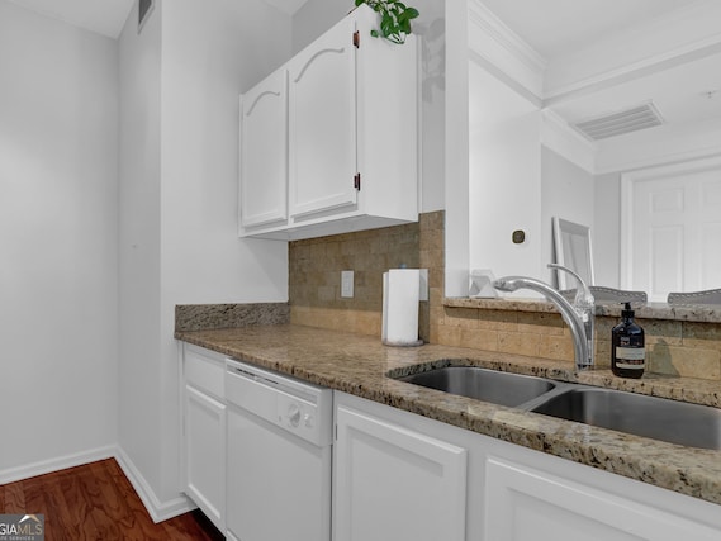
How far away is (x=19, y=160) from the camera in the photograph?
2406 mm

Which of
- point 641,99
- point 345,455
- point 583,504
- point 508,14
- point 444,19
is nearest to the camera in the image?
point 583,504

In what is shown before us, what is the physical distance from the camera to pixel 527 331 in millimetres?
1412

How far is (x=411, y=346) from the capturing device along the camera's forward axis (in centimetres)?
162

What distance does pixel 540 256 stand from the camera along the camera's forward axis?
3037mm

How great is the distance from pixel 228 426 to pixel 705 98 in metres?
3.67

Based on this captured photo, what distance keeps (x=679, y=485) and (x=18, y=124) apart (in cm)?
318

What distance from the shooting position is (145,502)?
2.10 meters

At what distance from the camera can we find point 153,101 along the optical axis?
211cm

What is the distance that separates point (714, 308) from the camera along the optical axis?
1.06 meters

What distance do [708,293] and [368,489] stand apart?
1.24 meters

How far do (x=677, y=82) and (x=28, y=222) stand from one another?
409 cm

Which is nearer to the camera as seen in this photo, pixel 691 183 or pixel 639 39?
pixel 639 39

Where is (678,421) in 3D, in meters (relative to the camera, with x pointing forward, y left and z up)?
(0.97, -0.74, -0.35)

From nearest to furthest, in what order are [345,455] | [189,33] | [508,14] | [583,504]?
[583,504], [345,455], [189,33], [508,14]

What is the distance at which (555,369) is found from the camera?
1.19 m

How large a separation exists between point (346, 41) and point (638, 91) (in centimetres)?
236

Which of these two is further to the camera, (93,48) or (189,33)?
(93,48)

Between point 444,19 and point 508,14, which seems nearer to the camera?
point 444,19

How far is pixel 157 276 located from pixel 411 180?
128 cm

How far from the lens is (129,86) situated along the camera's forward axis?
2498mm

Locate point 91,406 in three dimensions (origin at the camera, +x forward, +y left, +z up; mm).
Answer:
(2621, 1640, -829)

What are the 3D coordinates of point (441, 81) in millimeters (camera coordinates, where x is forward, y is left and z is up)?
(1670, -322, 747)
